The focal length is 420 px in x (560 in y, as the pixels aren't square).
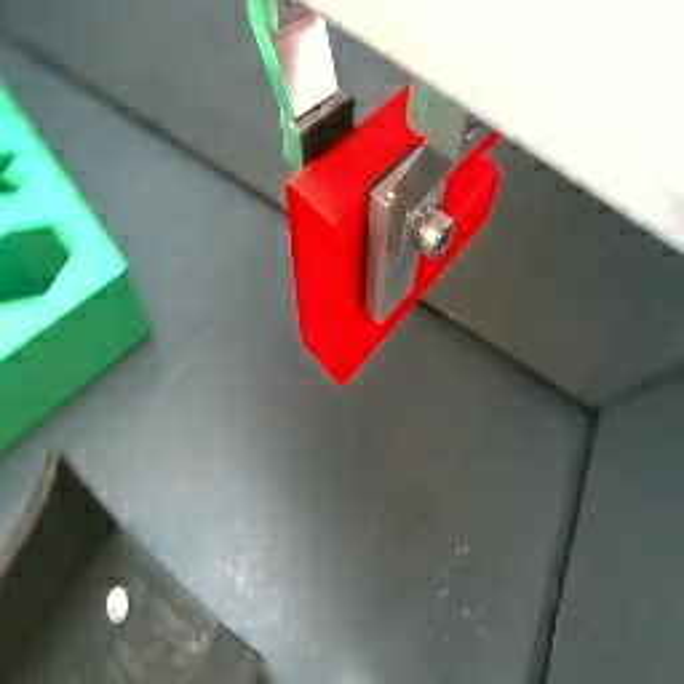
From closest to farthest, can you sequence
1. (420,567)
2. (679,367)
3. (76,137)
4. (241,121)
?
(420,567)
(679,367)
(241,121)
(76,137)

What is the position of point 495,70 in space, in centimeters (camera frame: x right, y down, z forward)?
(2.5, -3.2, 6.4)

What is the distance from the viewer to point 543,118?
0.063 meters

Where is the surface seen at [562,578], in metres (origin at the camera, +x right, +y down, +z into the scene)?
(0.129, 0.100, 0.233)

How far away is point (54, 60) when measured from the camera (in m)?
0.427

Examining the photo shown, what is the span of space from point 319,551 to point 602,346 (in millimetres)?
204

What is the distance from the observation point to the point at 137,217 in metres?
0.340

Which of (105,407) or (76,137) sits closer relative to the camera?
(105,407)

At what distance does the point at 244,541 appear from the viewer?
233 mm

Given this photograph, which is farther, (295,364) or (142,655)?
(295,364)

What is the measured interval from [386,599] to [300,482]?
0.069 m

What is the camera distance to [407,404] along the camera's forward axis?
0.277 meters

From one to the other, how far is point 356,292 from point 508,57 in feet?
0.269

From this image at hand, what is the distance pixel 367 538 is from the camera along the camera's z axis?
0.237 metres

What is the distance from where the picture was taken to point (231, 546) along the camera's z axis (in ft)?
0.758

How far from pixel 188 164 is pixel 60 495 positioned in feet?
0.847

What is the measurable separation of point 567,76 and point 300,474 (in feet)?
0.717

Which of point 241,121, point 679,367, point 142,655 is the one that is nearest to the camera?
point 142,655

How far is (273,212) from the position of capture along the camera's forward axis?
1.152 ft

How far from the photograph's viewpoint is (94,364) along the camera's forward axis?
0.872 feet

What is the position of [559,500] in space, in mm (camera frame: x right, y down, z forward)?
(138, 73, 253)

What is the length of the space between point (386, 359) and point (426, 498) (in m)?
0.077

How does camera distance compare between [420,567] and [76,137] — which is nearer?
[420,567]
